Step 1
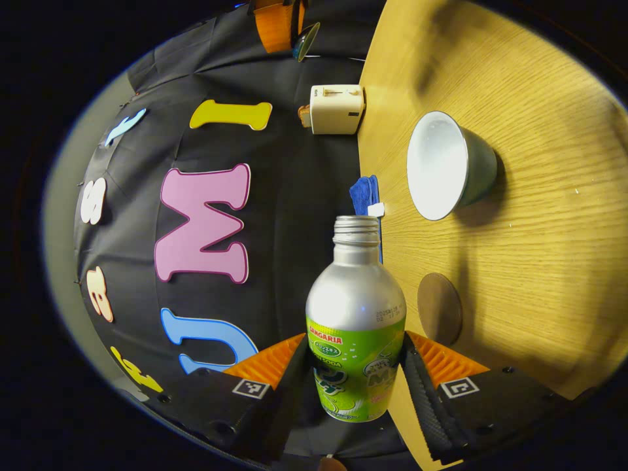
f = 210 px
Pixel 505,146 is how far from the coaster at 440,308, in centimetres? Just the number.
17.8
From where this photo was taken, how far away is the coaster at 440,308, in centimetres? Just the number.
17.2
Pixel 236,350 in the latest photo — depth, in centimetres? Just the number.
48.4
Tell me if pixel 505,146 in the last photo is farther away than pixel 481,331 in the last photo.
No.
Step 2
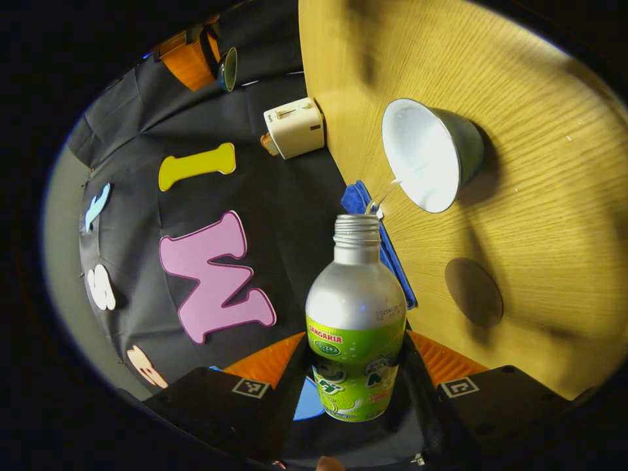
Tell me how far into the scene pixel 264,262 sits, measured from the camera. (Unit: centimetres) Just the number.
54.0
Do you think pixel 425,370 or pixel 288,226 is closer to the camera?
pixel 425,370
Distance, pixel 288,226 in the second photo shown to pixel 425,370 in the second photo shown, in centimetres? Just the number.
52.6
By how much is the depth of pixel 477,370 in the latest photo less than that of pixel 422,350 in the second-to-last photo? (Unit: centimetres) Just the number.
3.6
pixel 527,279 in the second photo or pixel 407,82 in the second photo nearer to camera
pixel 527,279 in the second photo
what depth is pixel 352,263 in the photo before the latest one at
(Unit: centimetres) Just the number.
10.5
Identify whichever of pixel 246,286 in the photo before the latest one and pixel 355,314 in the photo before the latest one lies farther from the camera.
pixel 246,286 in the photo before the latest one
